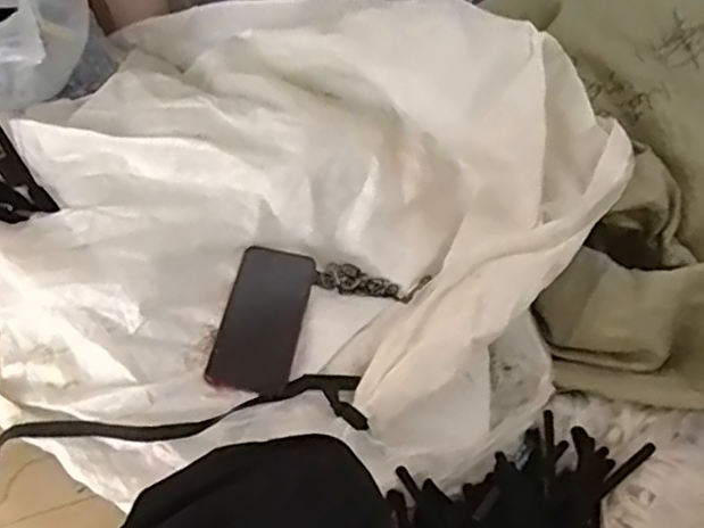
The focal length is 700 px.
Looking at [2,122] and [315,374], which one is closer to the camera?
[315,374]

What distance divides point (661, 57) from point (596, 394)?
1.395 feet

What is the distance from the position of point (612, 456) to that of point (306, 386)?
1.014 feet

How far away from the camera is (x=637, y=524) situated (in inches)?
25.43

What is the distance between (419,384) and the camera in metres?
0.64

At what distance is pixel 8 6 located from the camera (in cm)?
83.1

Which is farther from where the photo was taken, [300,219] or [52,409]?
[300,219]

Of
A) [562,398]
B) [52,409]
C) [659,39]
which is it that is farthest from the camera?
[659,39]

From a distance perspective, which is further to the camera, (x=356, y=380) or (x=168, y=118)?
(x=168, y=118)

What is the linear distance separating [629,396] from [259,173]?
444 mm

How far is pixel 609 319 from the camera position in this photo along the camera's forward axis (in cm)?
68.6

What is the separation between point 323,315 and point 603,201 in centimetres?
29.6

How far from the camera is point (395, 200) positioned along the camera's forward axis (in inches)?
30.64

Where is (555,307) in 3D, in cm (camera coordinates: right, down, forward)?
(21.4, 4.6, 73.7)

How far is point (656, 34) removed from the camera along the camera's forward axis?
0.85m

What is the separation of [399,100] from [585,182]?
0.686 ft

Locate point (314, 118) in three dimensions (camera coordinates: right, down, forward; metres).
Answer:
(-0.043, -0.165, 0.794)

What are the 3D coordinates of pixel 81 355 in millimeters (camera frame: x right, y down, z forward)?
(-257, 87, 665)

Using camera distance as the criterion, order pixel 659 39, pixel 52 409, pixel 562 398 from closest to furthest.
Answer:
pixel 52 409 → pixel 562 398 → pixel 659 39

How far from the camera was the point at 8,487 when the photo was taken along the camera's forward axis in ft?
2.38

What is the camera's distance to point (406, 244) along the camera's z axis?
0.77 m

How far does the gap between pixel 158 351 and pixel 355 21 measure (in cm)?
43.8

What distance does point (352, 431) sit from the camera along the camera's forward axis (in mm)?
640
